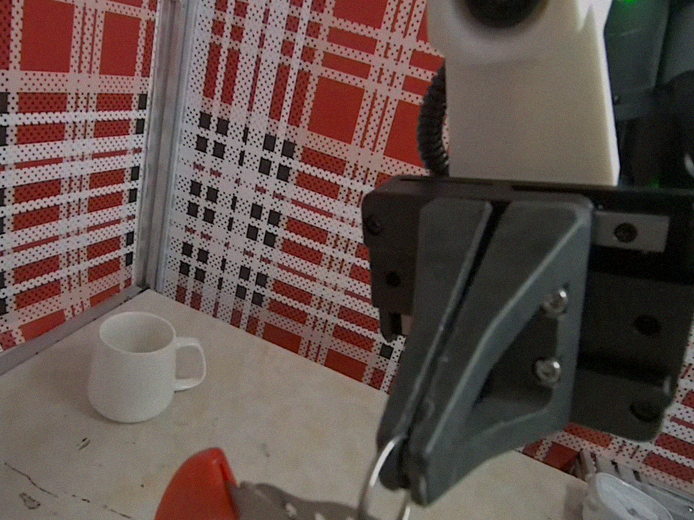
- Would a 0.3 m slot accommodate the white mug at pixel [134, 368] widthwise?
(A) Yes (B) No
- (A) Yes
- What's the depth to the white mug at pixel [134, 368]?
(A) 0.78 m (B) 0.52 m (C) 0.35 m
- (B) 0.52 m
